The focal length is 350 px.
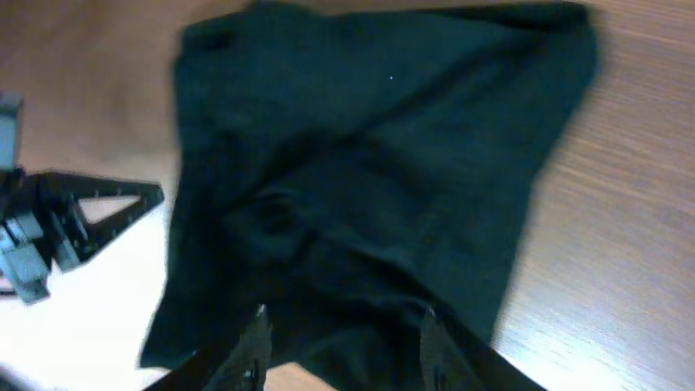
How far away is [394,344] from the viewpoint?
248 mm

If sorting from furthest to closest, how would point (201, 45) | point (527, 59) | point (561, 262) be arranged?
1. point (201, 45)
2. point (561, 262)
3. point (527, 59)

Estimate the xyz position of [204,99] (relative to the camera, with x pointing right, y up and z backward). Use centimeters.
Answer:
(-11.5, 7.8, -28.9)

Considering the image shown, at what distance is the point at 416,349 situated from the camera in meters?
0.24

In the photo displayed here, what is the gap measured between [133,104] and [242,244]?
21.0cm

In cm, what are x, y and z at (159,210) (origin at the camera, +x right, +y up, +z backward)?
(-19.0, -1.6, -36.0)

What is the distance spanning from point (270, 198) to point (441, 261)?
0.14 meters

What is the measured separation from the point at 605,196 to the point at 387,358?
18.8 cm

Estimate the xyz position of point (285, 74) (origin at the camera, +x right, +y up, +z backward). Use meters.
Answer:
(-0.046, 0.092, -0.270)

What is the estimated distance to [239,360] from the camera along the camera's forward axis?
0.07 meters

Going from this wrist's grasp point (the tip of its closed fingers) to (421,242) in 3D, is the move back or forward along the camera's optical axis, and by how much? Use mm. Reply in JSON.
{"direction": "forward", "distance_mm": 166}

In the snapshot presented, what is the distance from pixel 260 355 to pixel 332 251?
0.18 m

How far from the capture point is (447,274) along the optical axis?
260 millimetres

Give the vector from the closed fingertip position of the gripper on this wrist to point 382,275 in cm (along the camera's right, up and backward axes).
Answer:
(2.9, -2.7, -17.3)

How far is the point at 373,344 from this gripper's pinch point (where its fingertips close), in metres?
0.17

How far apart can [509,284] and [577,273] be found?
4.6 centimetres

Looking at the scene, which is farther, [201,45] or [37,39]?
[37,39]

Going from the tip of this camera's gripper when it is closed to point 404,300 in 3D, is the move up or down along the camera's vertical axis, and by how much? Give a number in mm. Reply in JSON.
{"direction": "down", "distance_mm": 42}

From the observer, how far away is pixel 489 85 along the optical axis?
23.9 cm

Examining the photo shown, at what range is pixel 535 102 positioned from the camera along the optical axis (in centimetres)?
23.5

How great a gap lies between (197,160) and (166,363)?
15.8cm

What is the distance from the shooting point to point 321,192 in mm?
275

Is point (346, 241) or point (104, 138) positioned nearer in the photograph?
point (346, 241)

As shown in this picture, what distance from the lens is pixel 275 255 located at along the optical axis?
27.0 cm

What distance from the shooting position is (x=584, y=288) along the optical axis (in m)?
0.25

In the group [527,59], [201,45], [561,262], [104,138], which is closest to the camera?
[527,59]

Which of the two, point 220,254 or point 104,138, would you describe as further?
point 104,138
